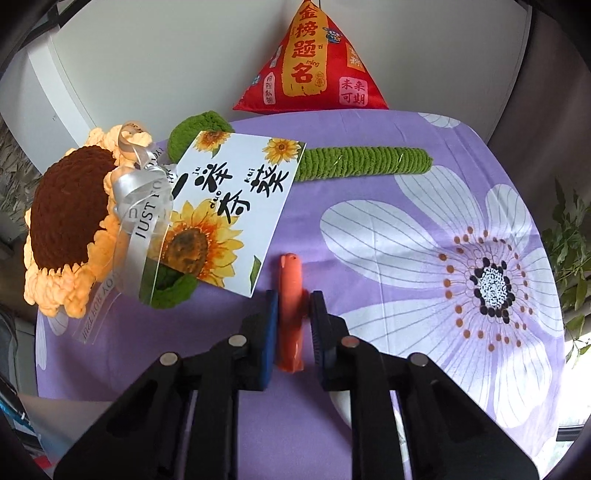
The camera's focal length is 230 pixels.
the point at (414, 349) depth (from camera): 109 millimeters
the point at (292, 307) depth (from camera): 118 millimeters
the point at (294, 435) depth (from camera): 91 millimeters
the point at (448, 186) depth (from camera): 161 millimeters
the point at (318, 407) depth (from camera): 99 millimeters
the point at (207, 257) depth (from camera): 119 millimeters
